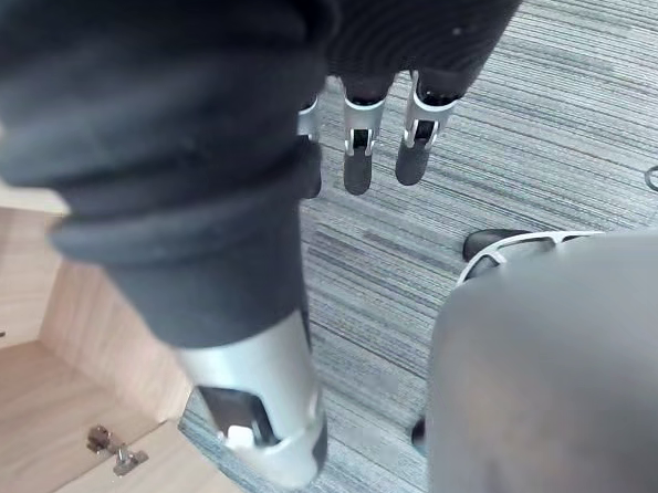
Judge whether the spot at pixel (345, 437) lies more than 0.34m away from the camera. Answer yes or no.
yes

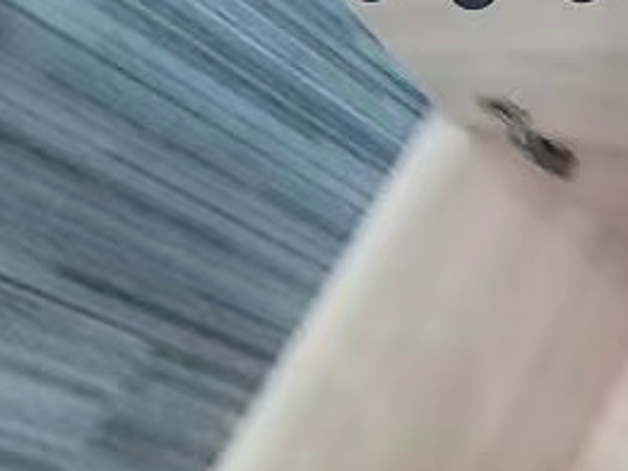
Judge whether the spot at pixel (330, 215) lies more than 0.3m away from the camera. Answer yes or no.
yes

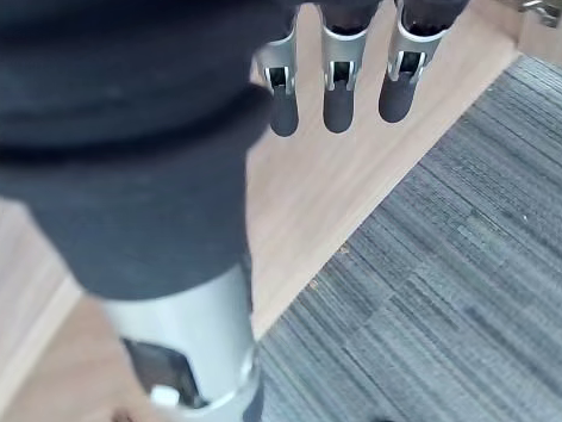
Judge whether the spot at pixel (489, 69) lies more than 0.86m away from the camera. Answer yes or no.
no

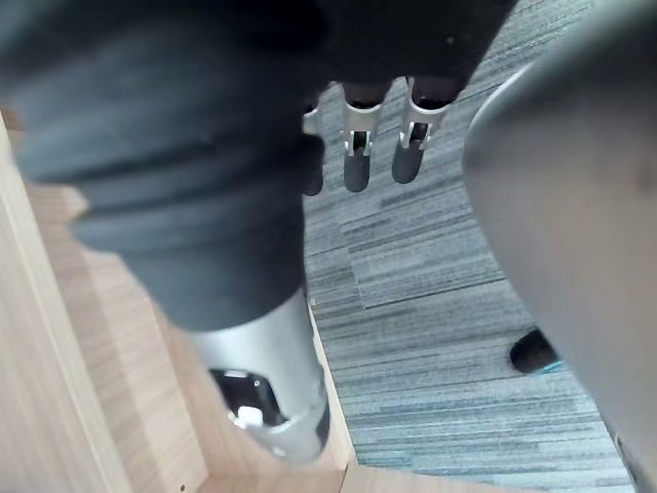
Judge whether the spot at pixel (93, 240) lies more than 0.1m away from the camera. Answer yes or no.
no

